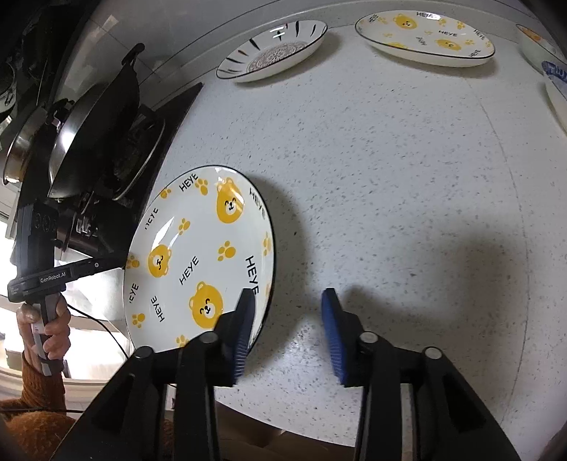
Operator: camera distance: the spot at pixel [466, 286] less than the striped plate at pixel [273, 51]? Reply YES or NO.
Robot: YES.
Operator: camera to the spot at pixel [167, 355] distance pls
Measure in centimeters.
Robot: Maybe 7.0 cm.
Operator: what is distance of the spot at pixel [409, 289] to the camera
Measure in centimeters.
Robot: Close to 11.9 cm.
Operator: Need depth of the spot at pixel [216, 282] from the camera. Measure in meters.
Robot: Depth: 0.178 m.
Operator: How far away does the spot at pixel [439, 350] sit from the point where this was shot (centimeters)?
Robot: The depth is 6.2 cm.
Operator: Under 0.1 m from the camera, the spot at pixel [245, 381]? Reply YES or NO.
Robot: NO.
